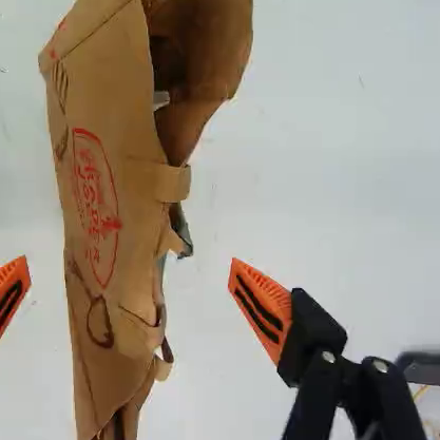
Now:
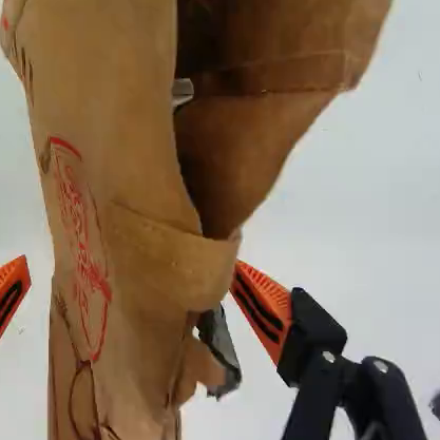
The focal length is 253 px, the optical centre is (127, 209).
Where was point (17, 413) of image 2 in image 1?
[27, 380]
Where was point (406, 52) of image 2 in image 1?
[349, 63]
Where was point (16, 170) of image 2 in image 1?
[33, 160]
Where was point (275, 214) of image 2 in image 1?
[248, 197]
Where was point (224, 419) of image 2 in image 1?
[211, 382]
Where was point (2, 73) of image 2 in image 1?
[24, 80]
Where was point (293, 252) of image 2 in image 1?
[264, 229]
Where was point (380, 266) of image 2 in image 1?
[337, 240]
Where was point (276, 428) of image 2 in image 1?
[258, 390]
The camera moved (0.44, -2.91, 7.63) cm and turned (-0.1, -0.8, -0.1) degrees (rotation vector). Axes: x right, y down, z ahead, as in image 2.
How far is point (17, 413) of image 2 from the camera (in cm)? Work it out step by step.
Match in image 1: (27, 380)
Lens distortion: small
Without the rotation = (27, 380) rotated by (0.1, 0.8, 0.1) degrees = (31, 378)
Disparity in y = 378 − 413 = -35 px
Pixels from centre = 378 − 209 = 169 px
Depth = (focal length × move down − pixels from centre × move ahead) / disparity = (253 × (-2.91) − 169 × 7.63) / (-35) = (-736.23 − 1289.47) / (-35) = -2025.7 / (-35) = 57.9 cm
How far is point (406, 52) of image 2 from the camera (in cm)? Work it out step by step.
Match in image 1: (349, 63)
Lens distortion: too large to triangulate
Depth by eye ≈ 27.5 cm
